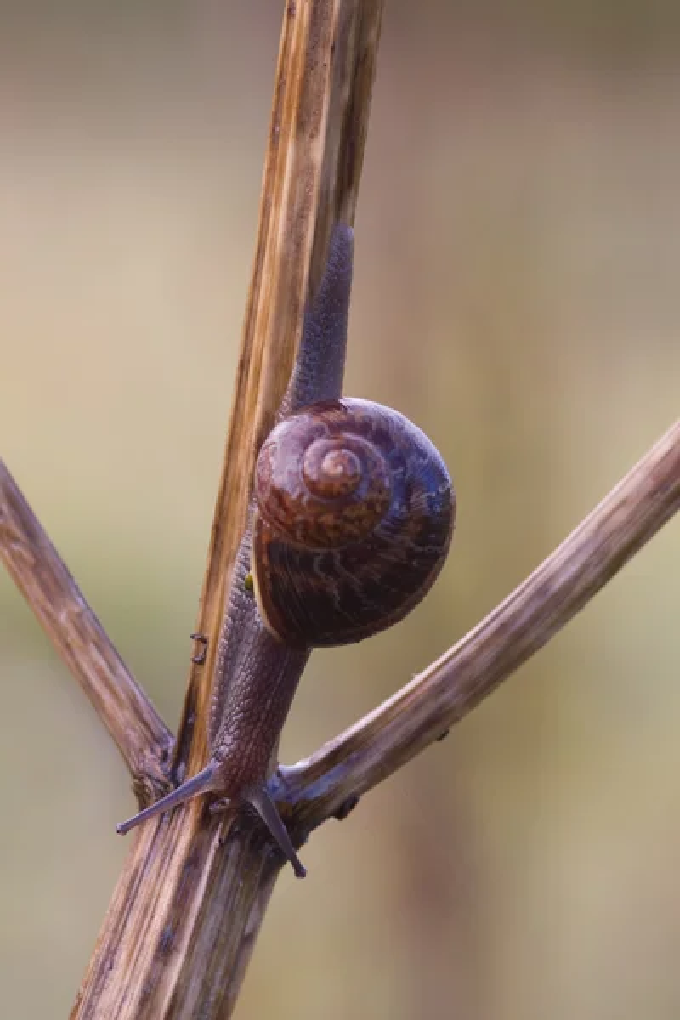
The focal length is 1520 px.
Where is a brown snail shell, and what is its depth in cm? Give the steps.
Position in the image: (347, 522)
Opposite edges: (318, 645), (374, 403)
Span in pixels = √((374 − 318)² + (645 − 403)²) = 248 px
Actual span ≈ 2.9 cm
Distance from the camera = focal length × actual span / span in pixels = 1520 × 2.9 / 248 = 17.8 cm
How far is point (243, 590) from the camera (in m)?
0.18
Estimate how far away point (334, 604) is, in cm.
17.9
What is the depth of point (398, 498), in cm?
17.9
